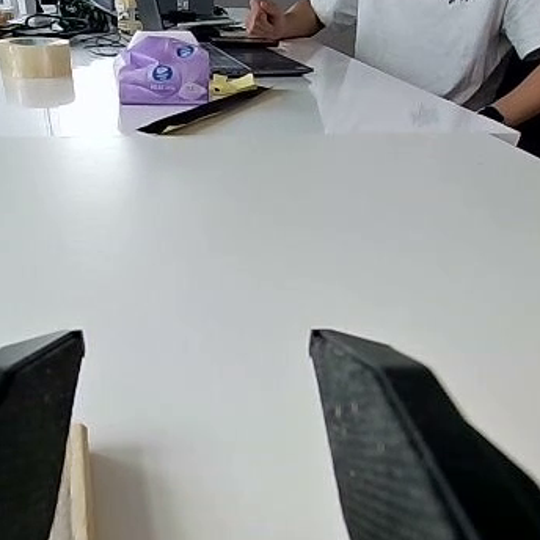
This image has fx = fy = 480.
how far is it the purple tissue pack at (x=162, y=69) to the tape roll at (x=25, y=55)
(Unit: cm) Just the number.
26.2
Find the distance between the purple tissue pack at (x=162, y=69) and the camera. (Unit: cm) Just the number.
58.1
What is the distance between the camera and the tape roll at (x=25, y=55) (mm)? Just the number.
705
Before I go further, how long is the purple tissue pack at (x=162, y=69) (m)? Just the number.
0.115
